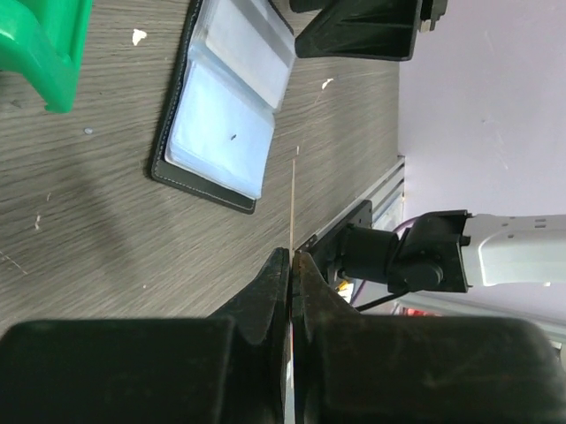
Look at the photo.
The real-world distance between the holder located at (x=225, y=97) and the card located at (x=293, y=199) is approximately 14 centimetres.
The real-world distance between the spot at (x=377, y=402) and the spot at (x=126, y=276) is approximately 20 centimetres.
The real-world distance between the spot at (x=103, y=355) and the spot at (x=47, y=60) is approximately 10 centimetres.
